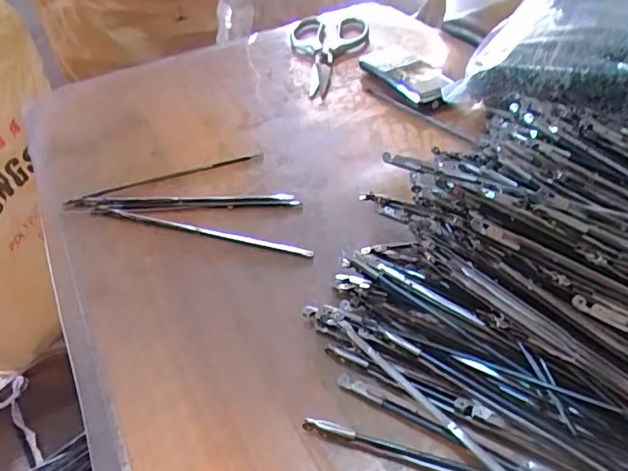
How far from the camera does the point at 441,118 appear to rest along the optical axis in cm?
50.0

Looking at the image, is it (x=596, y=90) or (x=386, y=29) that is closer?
(x=596, y=90)

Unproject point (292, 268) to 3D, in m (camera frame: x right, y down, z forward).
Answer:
(-0.015, 0.023, 0.357)

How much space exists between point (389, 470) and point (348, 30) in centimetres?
57.0

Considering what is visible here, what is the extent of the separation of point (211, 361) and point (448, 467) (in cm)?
14.4

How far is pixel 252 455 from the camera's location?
0.26m

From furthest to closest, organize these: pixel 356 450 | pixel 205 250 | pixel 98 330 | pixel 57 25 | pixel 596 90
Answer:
pixel 57 25, pixel 596 90, pixel 205 250, pixel 98 330, pixel 356 450

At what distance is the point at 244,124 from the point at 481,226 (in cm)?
29.7

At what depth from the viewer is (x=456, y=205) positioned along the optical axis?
0.955 feet

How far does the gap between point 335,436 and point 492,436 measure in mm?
76

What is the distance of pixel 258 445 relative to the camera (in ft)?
0.88

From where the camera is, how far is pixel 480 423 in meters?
0.25

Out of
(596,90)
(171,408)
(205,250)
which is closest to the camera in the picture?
(171,408)

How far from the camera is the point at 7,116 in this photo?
0.85 meters

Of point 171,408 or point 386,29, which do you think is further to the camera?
point 386,29

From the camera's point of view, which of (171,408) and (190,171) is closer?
(171,408)

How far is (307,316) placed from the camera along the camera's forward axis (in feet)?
1.03

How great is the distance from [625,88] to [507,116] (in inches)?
3.92

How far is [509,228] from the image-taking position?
27.6 centimetres

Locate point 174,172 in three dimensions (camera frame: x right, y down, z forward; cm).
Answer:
(-12.1, -5.5, 45.0)

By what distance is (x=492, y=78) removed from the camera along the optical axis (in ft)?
1.53

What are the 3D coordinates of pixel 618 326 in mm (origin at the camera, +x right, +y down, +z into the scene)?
(149, 44, 251)
